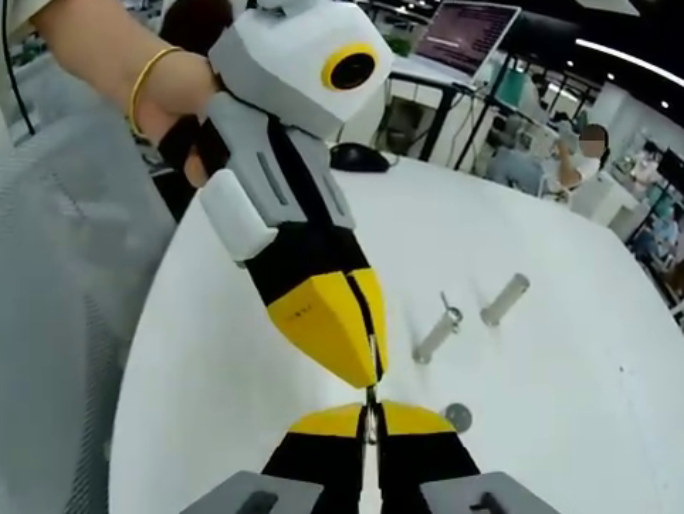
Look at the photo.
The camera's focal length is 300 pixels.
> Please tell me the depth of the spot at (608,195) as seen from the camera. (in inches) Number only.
86.9
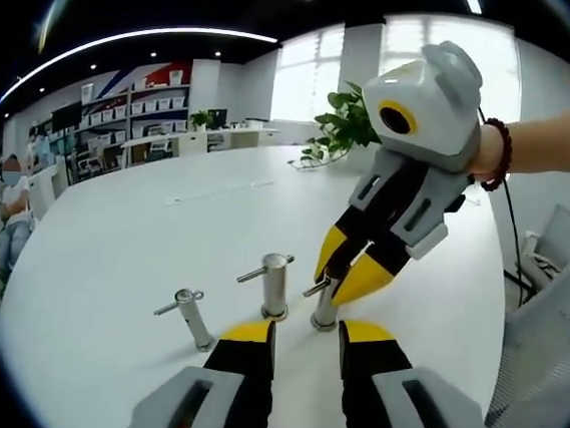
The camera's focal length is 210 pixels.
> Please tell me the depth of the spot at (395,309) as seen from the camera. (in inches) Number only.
7.6
